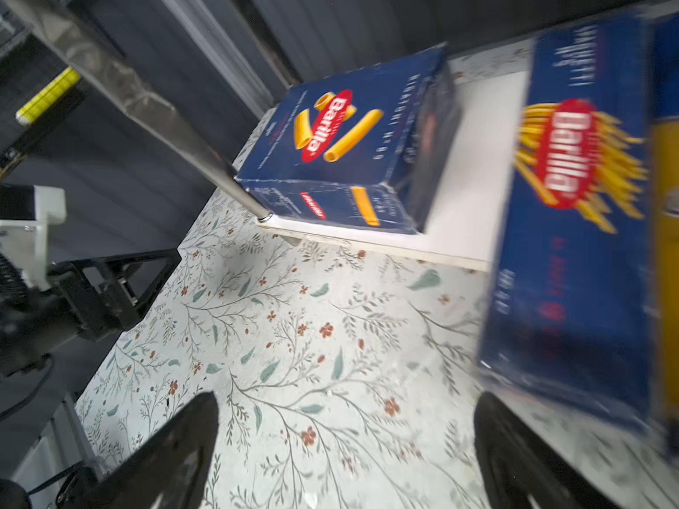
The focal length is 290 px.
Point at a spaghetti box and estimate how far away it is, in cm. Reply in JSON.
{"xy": [347, 158], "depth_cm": 24.2}
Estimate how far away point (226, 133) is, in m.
0.75
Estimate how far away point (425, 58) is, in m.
0.25
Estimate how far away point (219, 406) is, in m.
0.35
